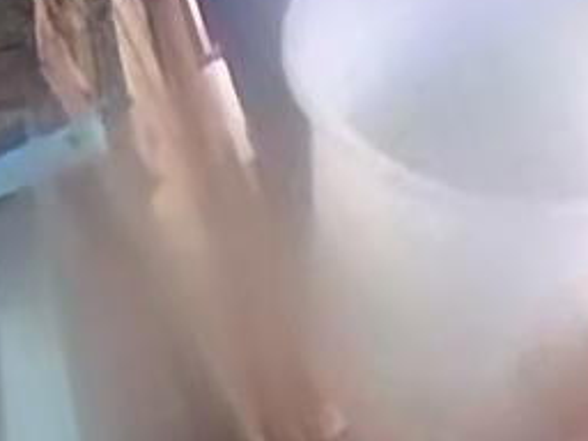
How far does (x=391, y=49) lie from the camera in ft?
4.347

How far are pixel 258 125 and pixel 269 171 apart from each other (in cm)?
6.5

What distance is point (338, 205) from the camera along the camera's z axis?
1353 mm

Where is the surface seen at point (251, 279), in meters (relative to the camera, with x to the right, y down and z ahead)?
(-0.041, 0.056, 1.333)

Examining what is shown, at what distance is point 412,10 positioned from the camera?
1.334 meters

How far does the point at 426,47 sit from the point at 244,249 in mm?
268

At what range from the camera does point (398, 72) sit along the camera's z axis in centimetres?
134.6

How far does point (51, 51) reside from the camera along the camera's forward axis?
2.597 ft

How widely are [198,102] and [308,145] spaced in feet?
0.630

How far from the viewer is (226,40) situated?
113.5 centimetres

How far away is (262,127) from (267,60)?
68 mm

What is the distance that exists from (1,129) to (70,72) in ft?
0.349

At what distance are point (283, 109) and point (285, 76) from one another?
0.103 ft

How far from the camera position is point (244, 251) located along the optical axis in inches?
51.41

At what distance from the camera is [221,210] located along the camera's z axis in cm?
125.6

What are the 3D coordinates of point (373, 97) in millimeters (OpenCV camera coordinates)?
(75, -117, 1334)

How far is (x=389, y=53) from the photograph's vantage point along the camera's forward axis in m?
1.325

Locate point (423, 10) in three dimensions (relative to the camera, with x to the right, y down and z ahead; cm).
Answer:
(12.4, -20.2, 135.0)
